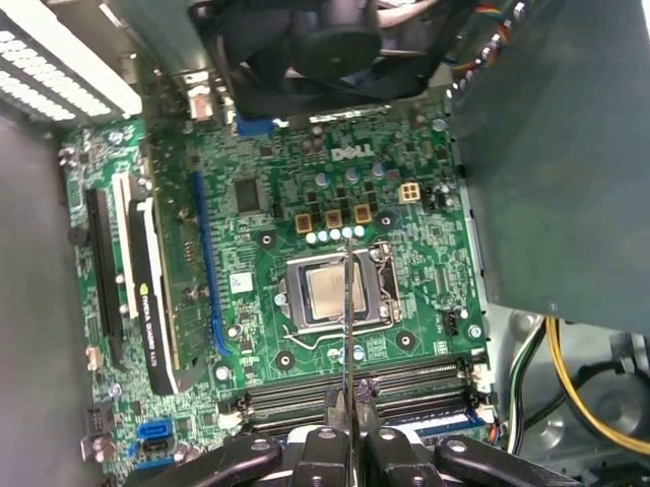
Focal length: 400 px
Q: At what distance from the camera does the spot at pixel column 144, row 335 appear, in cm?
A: 17.7 centimeters
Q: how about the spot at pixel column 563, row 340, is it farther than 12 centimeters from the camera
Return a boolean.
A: true
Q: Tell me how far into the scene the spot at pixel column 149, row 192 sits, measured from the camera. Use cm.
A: 24.6 centimeters
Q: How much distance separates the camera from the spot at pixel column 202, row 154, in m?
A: 0.254 meters
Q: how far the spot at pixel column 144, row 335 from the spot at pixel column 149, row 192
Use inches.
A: 4.1 inches
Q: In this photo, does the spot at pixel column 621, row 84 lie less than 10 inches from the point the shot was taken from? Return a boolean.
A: true
